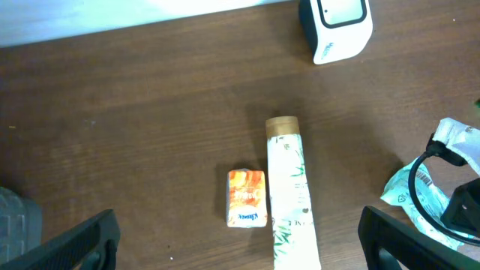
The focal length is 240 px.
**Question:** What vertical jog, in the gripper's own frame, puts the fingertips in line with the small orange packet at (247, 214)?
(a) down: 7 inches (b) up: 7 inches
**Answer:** a

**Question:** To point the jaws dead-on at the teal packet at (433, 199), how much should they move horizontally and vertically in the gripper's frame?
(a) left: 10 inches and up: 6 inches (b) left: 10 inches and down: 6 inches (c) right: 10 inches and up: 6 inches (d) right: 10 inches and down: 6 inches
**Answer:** d

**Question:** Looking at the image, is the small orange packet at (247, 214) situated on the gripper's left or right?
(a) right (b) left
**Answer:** a

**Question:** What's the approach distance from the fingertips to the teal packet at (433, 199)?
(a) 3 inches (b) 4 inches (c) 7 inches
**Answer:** c

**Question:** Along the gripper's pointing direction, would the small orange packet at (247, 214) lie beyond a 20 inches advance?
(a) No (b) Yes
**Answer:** a

